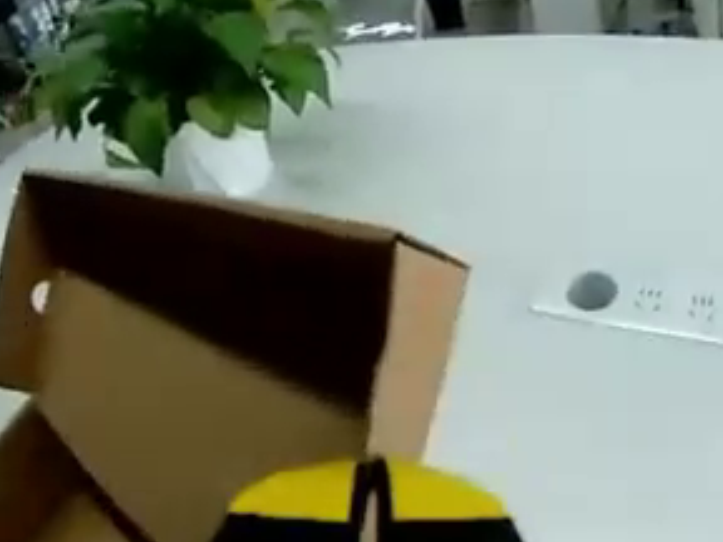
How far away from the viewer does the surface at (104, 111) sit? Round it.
52 cm
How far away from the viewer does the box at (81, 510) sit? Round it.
34 cm
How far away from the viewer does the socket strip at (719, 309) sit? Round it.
32 cm
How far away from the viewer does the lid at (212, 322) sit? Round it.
21 cm
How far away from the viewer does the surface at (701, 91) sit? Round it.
54 cm
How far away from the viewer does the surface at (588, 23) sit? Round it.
254 cm
